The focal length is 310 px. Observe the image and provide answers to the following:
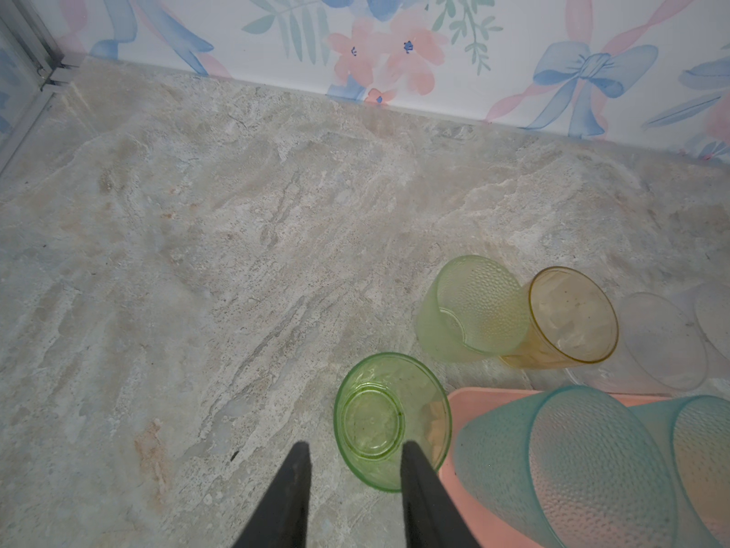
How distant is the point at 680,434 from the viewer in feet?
0.554

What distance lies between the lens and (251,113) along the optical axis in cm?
37.9

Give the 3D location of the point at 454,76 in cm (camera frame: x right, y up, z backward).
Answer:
(12.0, 24.6, -42.0)

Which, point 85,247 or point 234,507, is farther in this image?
point 85,247

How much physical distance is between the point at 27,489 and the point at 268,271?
0.218 m

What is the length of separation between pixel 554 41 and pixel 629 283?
28.7cm

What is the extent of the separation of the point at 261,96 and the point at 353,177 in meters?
0.161

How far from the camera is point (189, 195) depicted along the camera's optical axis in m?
0.318

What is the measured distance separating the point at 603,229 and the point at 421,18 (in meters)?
0.327

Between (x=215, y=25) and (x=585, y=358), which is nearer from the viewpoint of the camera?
(x=585, y=358)

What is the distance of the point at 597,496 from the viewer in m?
0.150

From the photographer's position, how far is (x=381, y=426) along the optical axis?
0.829 ft

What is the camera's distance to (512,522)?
0.169 metres

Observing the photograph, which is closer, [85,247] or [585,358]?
[585,358]

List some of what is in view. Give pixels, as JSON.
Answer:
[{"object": "green glass", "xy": [373, 423]}]

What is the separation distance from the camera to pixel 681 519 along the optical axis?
0.152 m

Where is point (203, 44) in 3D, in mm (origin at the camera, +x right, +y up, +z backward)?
(-204, 270, -390)

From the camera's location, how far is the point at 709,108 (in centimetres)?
45.4
